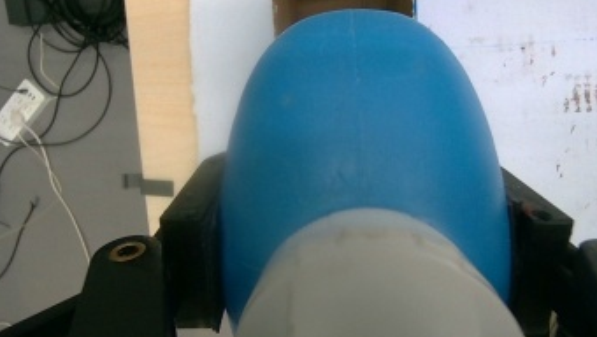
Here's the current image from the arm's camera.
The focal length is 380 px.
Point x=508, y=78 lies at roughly 40.6 cm from the camera.
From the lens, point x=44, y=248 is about 135.7 cm away.
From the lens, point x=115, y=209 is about 129.9 cm away.
